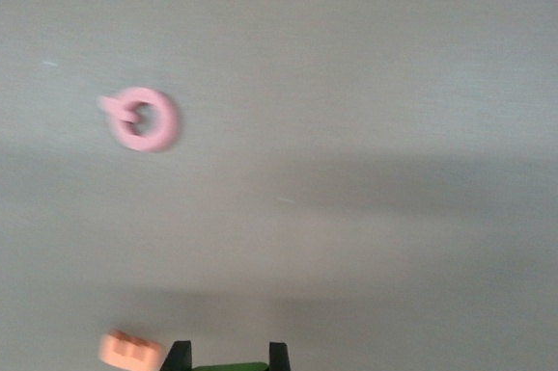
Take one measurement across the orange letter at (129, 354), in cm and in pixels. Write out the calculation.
Actual span ≈ 2.2 cm
Edges: (125, 370), (136, 336)
Apparent span = √((136 - 125)² + (370 - 336)²) = 36 px
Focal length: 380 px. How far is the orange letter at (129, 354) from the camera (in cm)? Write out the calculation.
Distance from the camera = focal length · actual span / apparent span = 380 · 2.2 / 36 = 23.2 cm
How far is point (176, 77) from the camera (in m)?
0.20
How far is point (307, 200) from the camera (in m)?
0.21
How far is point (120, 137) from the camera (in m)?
0.20
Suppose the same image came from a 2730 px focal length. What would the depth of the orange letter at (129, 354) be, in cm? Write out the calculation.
Distance from the camera = focal length · actual span / apparent span = 2730 · 2.2 / 36 = 166.8 cm
